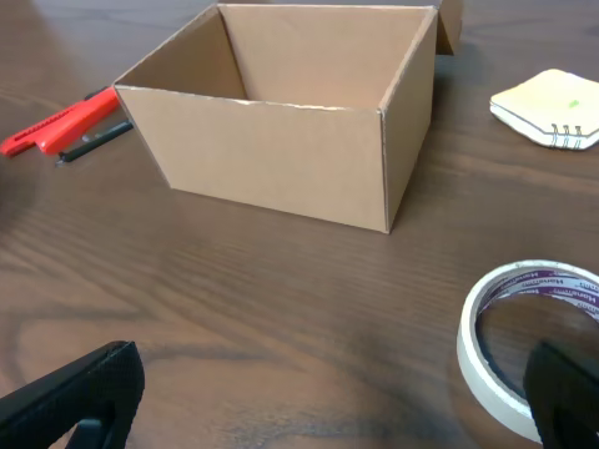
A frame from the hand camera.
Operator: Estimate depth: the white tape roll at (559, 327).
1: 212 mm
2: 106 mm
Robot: 1
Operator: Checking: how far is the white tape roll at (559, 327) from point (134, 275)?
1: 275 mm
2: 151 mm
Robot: 1
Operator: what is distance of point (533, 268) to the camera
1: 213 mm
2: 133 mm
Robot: 1
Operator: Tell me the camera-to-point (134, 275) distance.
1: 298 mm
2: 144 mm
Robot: 1
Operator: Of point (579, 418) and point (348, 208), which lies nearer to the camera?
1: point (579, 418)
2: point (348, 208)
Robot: 1
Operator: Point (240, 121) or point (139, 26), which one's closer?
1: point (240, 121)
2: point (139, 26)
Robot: 1
